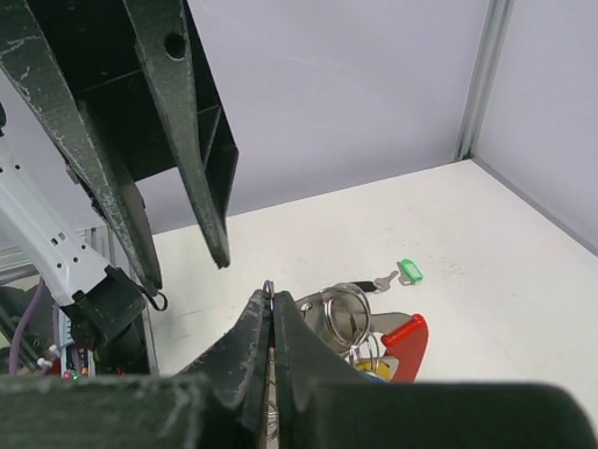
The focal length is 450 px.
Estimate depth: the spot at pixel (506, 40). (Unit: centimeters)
~86 cm

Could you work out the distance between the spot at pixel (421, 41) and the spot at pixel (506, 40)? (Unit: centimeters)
~16 cm

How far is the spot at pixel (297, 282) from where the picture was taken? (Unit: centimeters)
~71 cm

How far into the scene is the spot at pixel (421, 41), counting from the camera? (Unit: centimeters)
~84 cm

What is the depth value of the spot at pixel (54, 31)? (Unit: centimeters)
~16 cm

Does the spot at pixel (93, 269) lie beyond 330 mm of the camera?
yes

